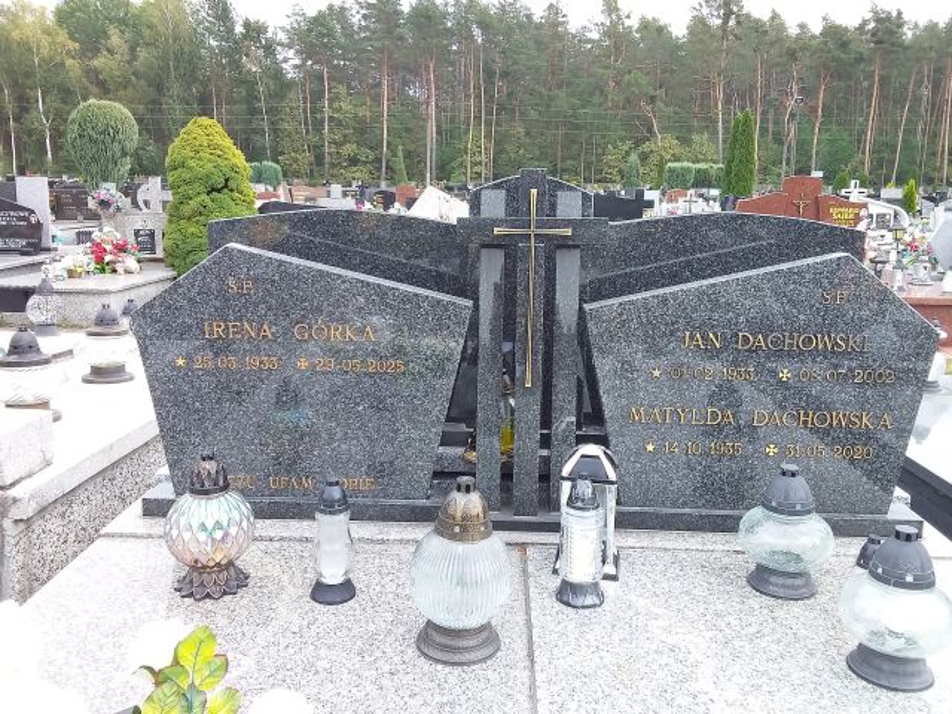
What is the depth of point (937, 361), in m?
2.933
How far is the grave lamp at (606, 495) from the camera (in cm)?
166.3
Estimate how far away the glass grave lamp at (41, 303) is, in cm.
335.6
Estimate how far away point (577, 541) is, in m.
1.480
